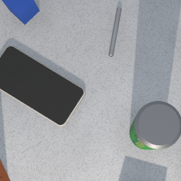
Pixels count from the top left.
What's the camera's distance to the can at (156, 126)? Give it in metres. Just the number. 0.287
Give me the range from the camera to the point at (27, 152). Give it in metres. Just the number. 0.429
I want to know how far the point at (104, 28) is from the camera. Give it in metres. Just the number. 0.461
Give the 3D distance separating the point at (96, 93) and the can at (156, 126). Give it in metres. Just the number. 0.166
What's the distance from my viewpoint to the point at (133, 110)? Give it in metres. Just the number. 0.427
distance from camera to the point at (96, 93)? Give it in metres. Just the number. 0.439
